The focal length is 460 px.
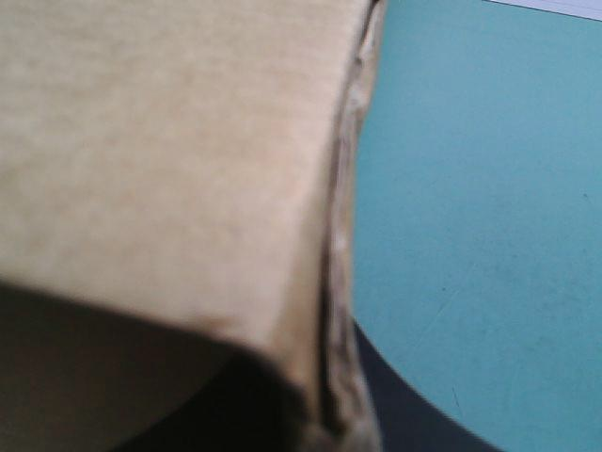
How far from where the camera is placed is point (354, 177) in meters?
0.29

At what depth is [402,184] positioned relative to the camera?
293 millimetres

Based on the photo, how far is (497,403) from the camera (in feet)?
0.70

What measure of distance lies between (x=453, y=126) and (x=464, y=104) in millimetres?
26

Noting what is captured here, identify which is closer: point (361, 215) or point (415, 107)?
point (361, 215)

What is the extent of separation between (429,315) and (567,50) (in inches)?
10.94

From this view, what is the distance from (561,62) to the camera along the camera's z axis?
0.37m

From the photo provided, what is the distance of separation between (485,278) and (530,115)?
0.15 m

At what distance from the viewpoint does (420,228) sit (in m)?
0.27

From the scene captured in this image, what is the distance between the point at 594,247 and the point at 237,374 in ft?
0.84

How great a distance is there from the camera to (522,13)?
417 millimetres

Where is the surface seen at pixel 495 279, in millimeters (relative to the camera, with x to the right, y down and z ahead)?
(106, 41, 253)

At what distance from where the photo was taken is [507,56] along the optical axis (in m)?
0.38

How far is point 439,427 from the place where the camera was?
6.6 cm

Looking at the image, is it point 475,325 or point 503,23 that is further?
point 503,23

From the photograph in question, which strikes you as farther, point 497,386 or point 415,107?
point 415,107

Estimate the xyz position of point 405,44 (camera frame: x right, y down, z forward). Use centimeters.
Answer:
(8.8, -13.2, 38.6)
